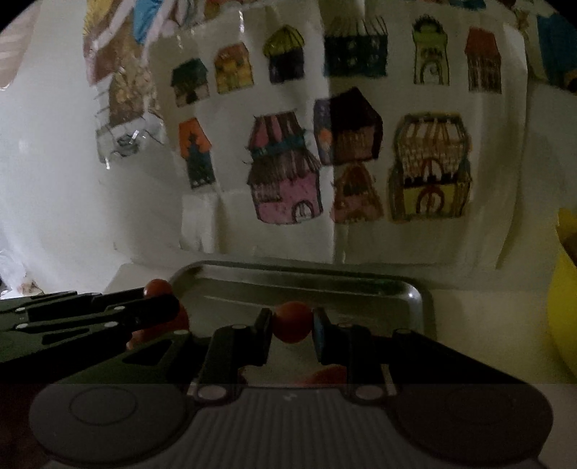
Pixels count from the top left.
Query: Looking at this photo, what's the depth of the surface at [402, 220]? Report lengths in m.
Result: 0.239 m
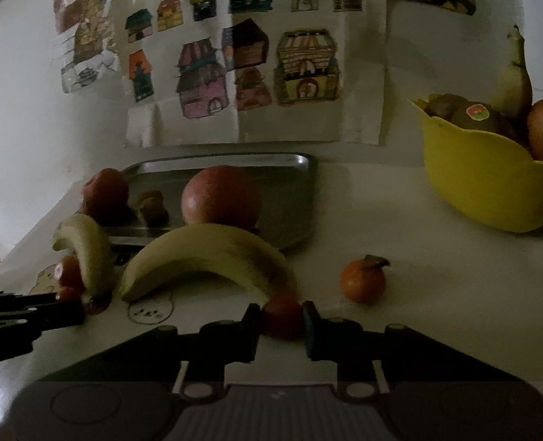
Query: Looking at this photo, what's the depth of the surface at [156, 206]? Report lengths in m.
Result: 0.280 m
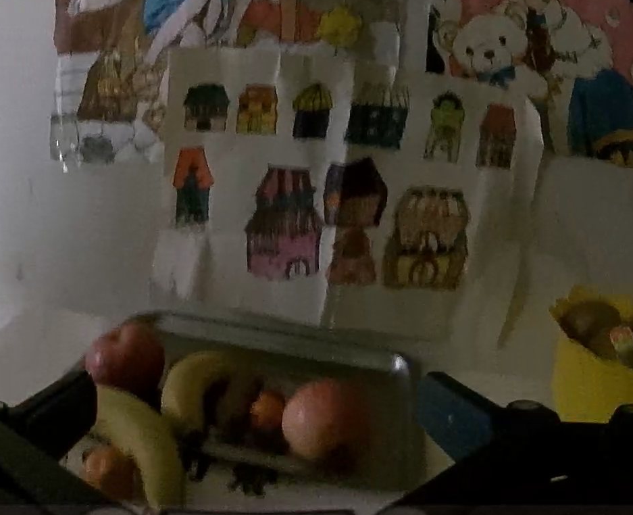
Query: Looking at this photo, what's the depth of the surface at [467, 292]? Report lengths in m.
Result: 0.492 m
